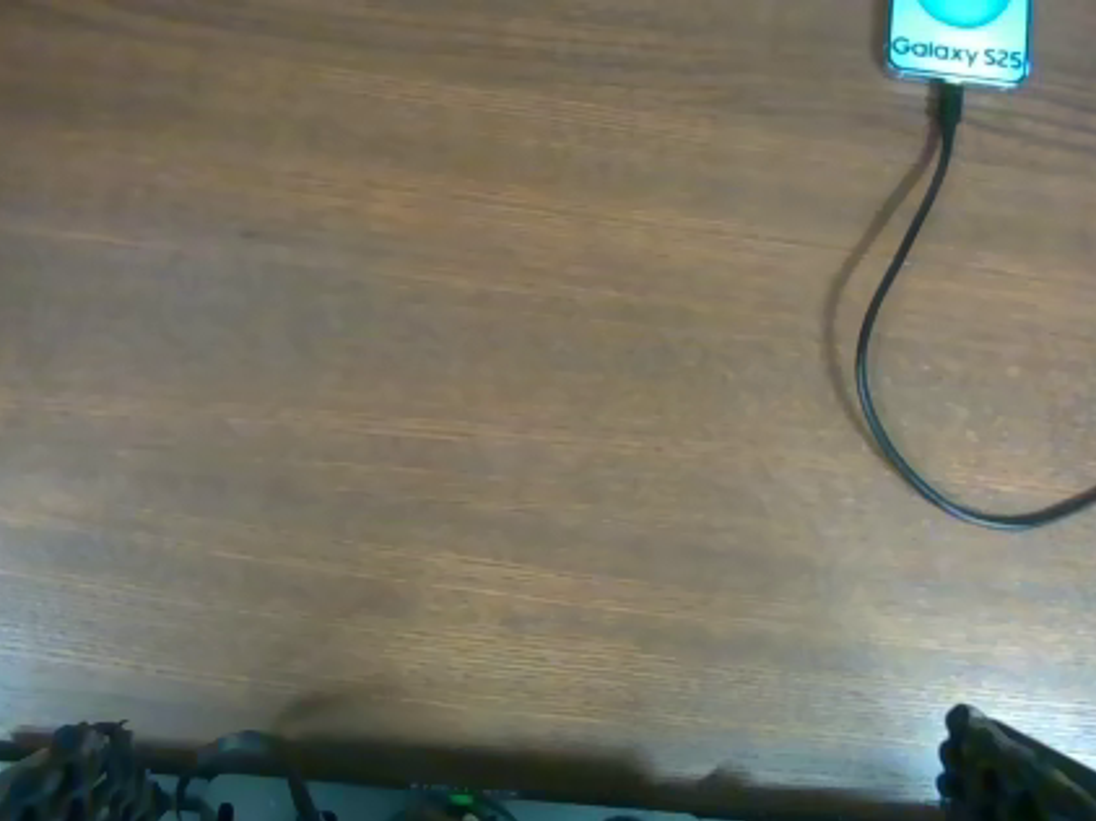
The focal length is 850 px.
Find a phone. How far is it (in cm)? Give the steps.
Position in the image: (957, 40)
Opposite edges: (889, 44), (1029, 44)
Size in pixels = 1029 − 889 = 140 px
Actual size ≈ 6.9 cm
Distance = focal length × actual size / size in pixels = 850 × 6.9 / 140 = 41.9 cm
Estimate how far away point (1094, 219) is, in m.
0.407
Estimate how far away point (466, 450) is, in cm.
37.3
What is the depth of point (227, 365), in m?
0.369
